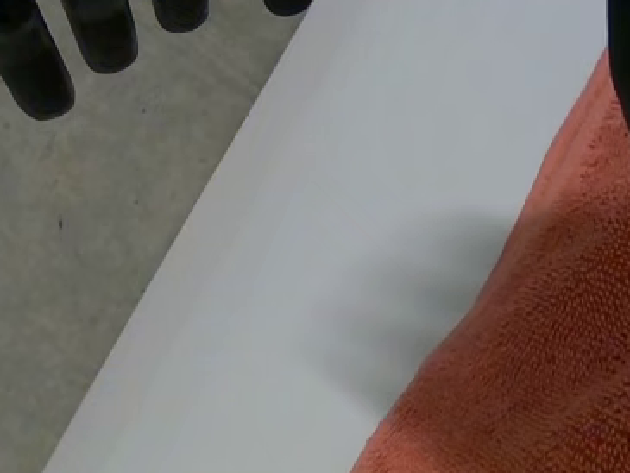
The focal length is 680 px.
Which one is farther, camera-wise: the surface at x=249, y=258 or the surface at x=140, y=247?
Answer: The farther one is the surface at x=140, y=247.
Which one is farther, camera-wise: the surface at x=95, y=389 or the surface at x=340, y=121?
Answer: The farther one is the surface at x=95, y=389.
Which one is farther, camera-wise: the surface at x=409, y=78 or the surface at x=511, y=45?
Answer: The farther one is the surface at x=409, y=78.
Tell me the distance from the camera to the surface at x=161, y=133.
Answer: It's roughly 65.2 centimetres from the lens.
